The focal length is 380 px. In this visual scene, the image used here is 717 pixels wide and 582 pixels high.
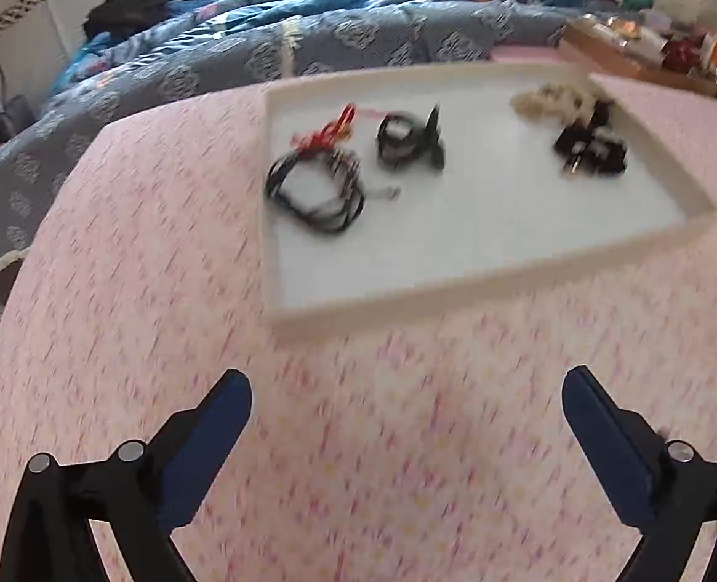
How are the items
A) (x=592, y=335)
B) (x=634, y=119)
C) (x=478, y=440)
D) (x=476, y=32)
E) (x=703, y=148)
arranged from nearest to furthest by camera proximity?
(x=478, y=440) → (x=592, y=335) → (x=634, y=119) → (x=703, y=148) → (x=476, y=32)

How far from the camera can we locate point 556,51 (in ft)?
1.959

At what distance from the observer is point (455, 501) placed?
0.505 feet

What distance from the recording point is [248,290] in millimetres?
231

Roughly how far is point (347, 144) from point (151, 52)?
137.2 centimetres

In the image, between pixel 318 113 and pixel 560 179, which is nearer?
pixel 560 179

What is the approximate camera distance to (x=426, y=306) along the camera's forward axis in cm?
19.7

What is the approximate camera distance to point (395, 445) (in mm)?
173

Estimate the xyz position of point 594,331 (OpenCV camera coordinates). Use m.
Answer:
(0.136, 0.026, 0.190)

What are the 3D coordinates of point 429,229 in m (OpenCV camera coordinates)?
(0.046, -0.040, 0.242)

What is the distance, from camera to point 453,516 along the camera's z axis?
15.0cm

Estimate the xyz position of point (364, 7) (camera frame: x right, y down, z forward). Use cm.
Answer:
(-0.9, -91.8, 98.8)

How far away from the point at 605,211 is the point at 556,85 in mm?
159

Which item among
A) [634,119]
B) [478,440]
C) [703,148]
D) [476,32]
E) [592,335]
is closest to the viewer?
[478,440]

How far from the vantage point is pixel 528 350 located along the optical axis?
0.190 meters

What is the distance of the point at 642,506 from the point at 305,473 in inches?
5.91

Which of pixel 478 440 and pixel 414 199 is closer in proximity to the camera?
pixel 478 440

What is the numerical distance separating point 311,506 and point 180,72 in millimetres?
722

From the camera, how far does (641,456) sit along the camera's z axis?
57mm

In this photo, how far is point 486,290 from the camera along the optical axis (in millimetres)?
196

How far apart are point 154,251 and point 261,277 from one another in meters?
0.099

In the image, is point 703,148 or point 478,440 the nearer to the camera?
point 478,440
